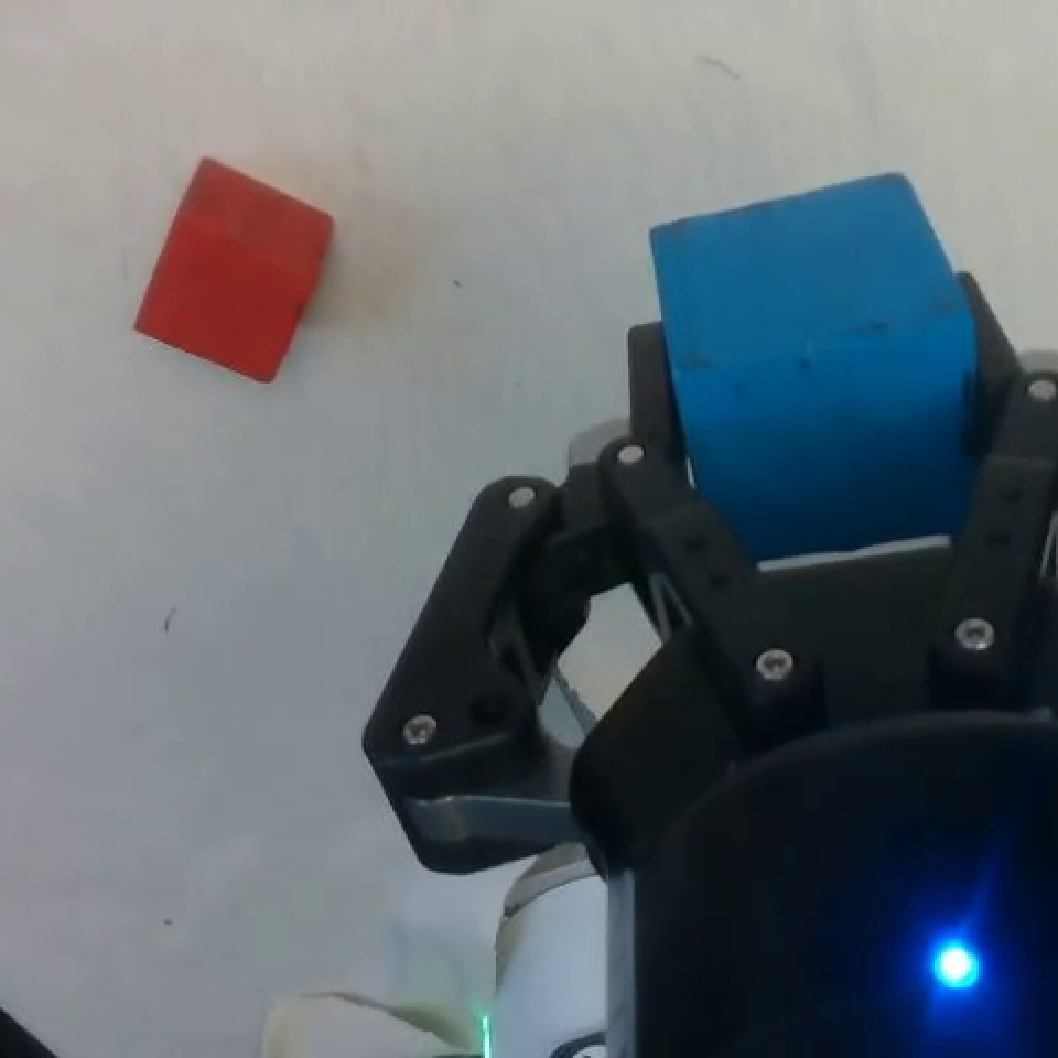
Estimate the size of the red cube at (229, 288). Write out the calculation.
Real span ≈ 6.5 cm
Edges: (200, 355), (272, 189)
Apparent span = √((272 - 200)² + (355 - 189)²) = 181 px
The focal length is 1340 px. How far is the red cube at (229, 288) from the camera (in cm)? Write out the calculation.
Depth = focal length × real span / apparent span = 1340 × 6.5 / 181 = 48.1 cm
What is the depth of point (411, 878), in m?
0.707
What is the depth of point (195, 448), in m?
0.549
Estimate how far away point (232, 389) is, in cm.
53.4
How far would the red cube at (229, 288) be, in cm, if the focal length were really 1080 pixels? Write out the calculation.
Depth = focal length × real span / apparent span = 1080 × 6.5 / 181 = 38.8 cm
